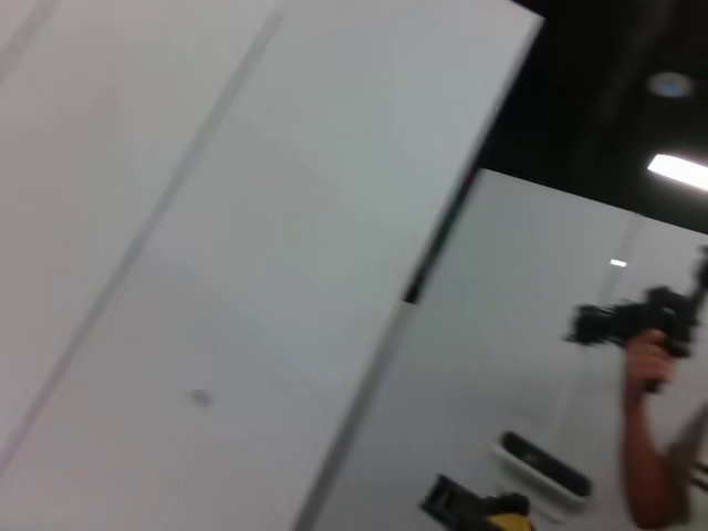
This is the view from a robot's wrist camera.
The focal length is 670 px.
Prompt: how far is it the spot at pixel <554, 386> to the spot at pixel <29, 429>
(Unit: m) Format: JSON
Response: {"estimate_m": 1.05}

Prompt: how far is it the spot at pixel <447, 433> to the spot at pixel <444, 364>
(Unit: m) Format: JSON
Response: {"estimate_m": 0.15}

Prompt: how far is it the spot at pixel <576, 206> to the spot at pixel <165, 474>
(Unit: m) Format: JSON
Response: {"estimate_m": 1.15}

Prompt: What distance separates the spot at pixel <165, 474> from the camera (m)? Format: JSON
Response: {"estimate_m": 0.94}

